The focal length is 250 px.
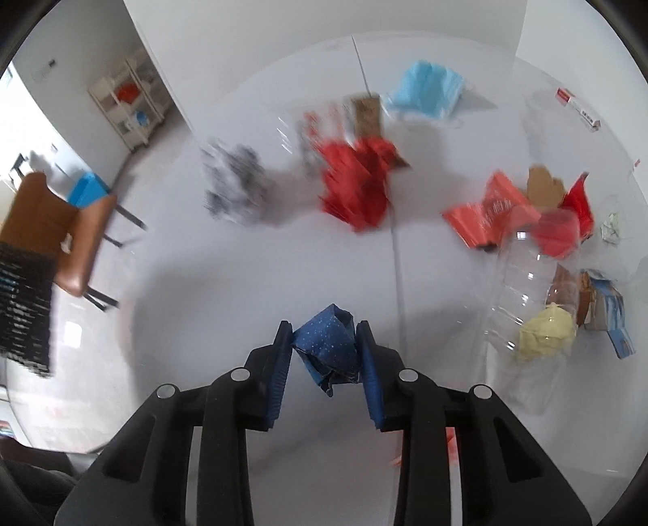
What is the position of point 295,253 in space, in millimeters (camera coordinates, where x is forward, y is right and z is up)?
(172, -19, 9)

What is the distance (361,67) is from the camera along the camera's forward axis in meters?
0.278

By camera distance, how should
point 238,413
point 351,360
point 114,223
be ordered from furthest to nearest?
point 114,223
point 351,360
point 238,413

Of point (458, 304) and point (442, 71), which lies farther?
point (442, 71)

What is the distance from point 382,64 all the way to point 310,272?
347 mm

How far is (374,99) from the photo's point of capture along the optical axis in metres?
0.169

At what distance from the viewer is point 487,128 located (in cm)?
20.7

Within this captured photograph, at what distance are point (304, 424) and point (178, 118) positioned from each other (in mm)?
2471

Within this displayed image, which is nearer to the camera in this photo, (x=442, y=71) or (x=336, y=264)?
(x=336, y=264)

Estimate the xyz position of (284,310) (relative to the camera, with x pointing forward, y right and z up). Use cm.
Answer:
(15.7, -2.5, -2.9)

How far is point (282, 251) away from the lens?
17.4 centimetres

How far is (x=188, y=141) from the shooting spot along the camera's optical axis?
148.0 centimetres

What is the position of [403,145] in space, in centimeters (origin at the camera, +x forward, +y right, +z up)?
(20.3, 7.5, 11.1)

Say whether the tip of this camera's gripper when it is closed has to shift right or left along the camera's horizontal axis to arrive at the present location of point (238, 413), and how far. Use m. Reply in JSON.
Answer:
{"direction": "left", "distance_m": 0.026}

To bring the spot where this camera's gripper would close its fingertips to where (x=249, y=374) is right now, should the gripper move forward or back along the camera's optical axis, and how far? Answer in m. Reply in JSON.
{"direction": "back", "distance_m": 0.055}

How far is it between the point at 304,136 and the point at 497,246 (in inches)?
7.78

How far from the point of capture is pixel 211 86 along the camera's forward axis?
860 mm

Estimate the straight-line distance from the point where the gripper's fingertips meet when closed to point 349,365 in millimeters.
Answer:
38

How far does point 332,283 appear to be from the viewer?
0.160m

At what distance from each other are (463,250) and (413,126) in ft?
0.461

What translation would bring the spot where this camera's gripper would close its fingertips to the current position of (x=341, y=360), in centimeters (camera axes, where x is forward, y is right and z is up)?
(-3.7, 0.6, -0.1)

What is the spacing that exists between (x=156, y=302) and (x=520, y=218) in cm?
29.2

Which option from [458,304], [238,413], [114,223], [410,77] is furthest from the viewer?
[114,223]

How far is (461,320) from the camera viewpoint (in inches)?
5.52

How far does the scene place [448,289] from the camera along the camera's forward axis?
0.489ft

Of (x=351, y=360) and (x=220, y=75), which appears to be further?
(x=220, y=75)

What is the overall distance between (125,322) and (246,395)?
0.600 ft
